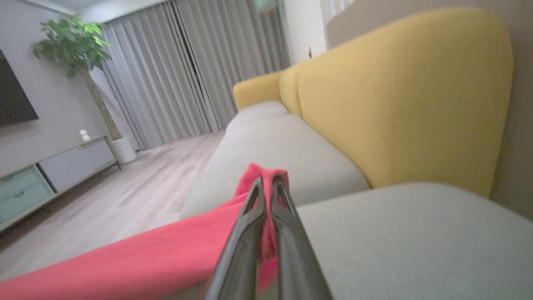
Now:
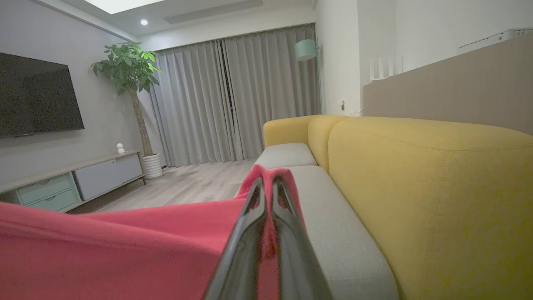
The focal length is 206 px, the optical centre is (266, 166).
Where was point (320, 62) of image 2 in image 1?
[282, 11]
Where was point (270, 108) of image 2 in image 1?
[238, 70]
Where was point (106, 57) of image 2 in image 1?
[45, 36]
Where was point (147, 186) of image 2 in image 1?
[123, 170]
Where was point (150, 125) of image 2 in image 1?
[112, 107]
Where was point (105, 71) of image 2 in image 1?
[47, 52]
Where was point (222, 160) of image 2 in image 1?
[198, 134]
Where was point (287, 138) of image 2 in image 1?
[259, 97]
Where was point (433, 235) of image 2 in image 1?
[394, 123]
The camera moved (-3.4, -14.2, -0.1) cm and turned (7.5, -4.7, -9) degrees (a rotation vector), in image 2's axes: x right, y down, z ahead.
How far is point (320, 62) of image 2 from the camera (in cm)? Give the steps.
In image 1: (282, 11)
Lens distortion: small
Without the rotation = (282, 11) rotated by (-7.5, 4.7, 9) degrees = (318, 53)
Disparity in y = 53 - 62 = -9 px, too small to triangulate
Estimated depth ~ 304.1 cm
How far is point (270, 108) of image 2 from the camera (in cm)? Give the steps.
In image 1: (238, 70)
Lens distortion: small
Without the rotation = (238, 70) rotated by (-7.5, 4.7, 9) degrees = (268, 100)
Disparity in y = 100 - 108 = -8 px, too small to triangulate
Estimated depth ~ 347.7 cm
